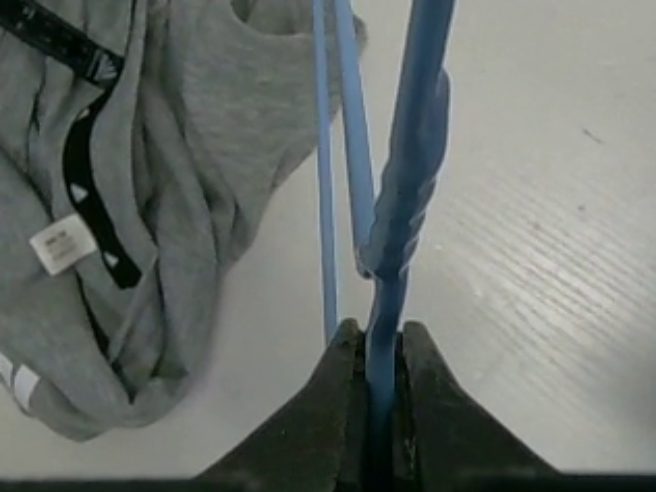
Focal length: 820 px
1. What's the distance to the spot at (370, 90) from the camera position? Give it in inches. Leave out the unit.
13.6
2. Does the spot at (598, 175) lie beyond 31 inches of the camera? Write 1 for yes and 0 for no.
0
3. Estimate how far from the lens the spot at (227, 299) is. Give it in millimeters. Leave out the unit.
350
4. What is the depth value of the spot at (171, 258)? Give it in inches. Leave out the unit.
12.7
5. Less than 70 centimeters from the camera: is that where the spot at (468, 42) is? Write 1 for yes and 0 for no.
1
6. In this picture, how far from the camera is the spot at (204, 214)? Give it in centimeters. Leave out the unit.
32.4
